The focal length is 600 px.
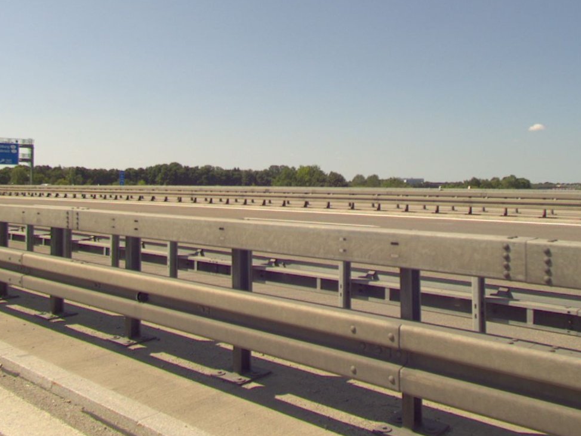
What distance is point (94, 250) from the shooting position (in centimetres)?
918

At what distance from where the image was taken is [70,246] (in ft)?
30.0

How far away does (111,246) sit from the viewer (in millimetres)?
8386

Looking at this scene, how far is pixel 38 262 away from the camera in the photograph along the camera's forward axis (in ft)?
40.6

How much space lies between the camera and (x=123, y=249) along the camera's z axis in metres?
8.21

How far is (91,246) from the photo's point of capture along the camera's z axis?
28.9 ft
